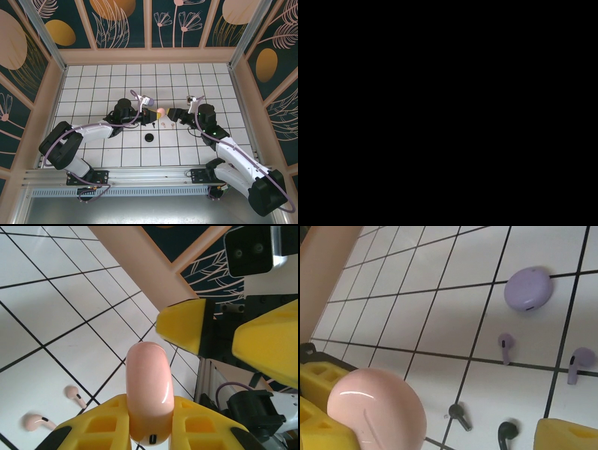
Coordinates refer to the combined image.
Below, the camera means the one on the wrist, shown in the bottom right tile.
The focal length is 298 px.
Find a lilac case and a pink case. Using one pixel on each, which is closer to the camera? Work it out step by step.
Lilac case: at (527, 287), depth: about 30.1 cm
Pink case: at (377, 417), depth: about 12.6 cm
Depths: 12.6 < 30.1
Closer to the camera: pink case
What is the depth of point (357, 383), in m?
0.129
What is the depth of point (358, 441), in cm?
13.4
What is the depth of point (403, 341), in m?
0.450
